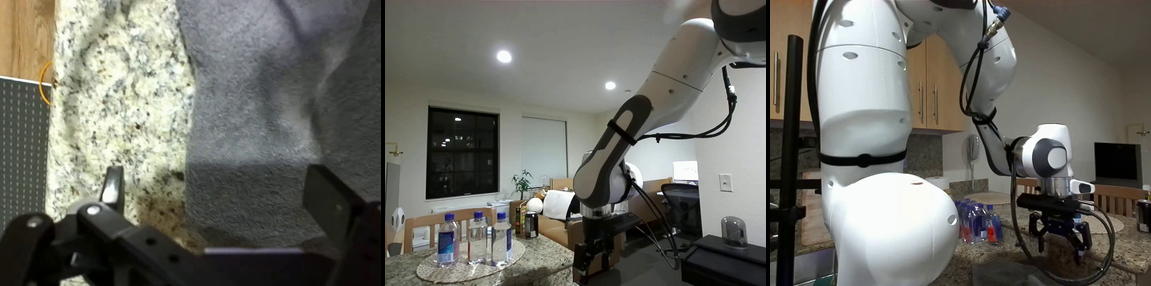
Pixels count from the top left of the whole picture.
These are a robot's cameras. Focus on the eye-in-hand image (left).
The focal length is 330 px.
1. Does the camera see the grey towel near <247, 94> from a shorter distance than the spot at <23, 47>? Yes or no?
yes
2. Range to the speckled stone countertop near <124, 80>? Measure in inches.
12 inches
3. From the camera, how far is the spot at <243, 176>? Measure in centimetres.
30 centimetres
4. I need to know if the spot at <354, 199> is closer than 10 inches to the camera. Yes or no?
yes
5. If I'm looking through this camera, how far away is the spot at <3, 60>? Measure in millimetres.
1159 millimetres
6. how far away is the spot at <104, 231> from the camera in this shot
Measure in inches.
4 inches
